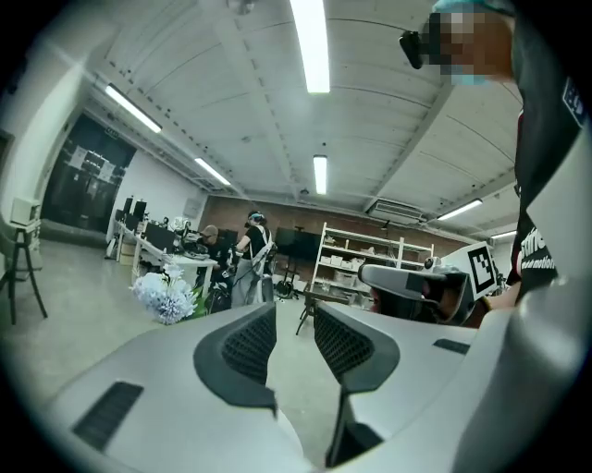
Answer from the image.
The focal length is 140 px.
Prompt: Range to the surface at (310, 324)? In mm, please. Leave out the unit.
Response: 2277

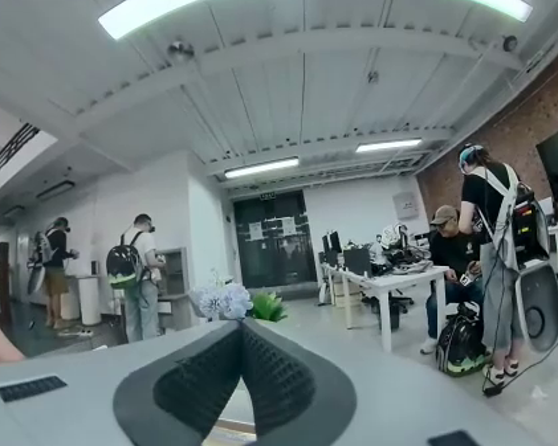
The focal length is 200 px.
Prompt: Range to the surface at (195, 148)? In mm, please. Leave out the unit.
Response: 3032

